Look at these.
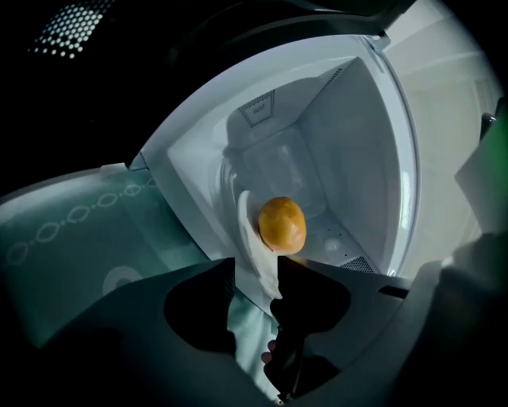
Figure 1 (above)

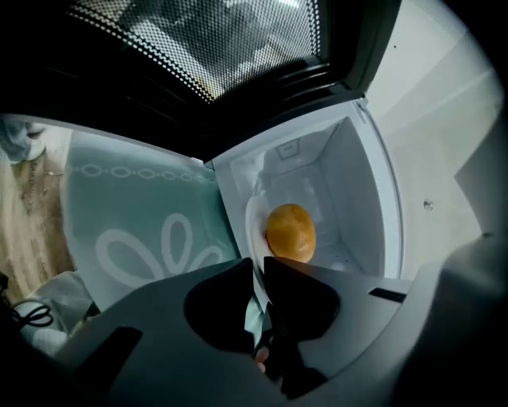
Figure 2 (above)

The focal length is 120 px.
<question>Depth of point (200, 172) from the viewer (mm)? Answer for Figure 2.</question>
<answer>approximately 167 mm</answer>
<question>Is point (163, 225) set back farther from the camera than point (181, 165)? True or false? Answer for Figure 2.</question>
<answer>false</answer>
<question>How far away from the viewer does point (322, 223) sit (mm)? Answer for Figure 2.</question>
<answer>approximately 373 mm</answer>
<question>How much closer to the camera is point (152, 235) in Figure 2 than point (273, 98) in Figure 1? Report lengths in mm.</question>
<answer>52 mm</answer>
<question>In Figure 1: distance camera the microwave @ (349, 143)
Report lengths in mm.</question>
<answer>approximately 152 mm</answer>
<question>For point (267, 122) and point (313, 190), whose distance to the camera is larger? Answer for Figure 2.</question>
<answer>point (313, 190)</answer>
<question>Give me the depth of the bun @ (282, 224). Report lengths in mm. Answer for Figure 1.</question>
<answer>approximately 127 mm</answer>
